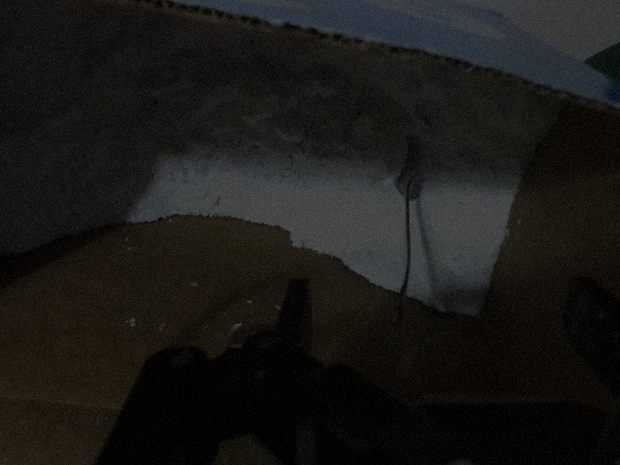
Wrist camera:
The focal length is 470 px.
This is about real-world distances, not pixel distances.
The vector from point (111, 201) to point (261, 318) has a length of 128 mm.
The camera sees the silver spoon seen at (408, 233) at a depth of 299 mm.
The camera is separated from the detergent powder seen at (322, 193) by 319 mm.
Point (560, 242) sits 210 mm from the camera.
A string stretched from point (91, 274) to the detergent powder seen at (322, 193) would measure 145 mm.
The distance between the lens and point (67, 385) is 213 mm.
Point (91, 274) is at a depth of 273 mm.
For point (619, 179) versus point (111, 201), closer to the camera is point (619, 179).
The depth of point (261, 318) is 264 mm.
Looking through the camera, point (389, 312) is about 281 mm away.
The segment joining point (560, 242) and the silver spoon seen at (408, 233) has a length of 104 mm.
